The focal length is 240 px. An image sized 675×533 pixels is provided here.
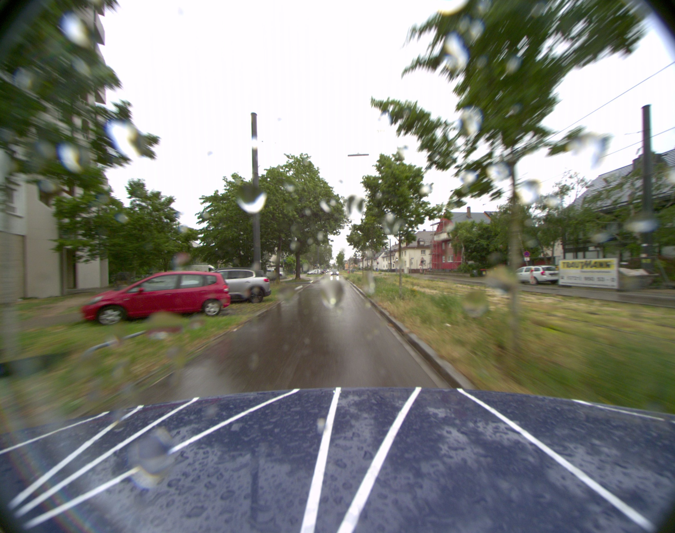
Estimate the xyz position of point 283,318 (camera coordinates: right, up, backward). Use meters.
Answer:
(-1.93, -1.73, -8.23)

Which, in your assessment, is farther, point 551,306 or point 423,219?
point 551,306

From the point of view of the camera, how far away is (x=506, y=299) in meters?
11.9

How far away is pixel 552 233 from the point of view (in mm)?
20719

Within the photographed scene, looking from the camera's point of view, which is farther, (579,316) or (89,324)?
(579,316)

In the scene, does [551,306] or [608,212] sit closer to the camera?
[551,306]

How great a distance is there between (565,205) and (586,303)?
1880 centimetres

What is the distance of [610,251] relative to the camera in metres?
17.3

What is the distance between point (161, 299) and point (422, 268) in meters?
50.9

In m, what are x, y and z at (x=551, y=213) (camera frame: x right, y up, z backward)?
(21.24, 5.58, -23.65)

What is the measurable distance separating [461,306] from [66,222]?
17616 millimetres

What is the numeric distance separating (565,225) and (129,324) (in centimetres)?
3301

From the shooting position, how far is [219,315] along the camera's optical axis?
8.13 meters

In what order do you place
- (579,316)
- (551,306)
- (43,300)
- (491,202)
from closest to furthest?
(491,202) < (579,316) < (551,306) < (43,300)

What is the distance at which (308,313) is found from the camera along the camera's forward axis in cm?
907

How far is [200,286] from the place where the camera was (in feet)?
29.1

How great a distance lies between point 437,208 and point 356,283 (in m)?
13.6

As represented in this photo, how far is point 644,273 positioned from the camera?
46.6 feet

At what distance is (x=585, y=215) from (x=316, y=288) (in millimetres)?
21396

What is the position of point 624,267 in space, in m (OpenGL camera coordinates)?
(19.24, 0.11, -15.96)

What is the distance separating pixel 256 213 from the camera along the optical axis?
1435cm

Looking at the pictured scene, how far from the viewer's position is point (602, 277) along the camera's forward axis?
14.2m

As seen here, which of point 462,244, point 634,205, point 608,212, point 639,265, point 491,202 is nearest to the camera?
point 491,202
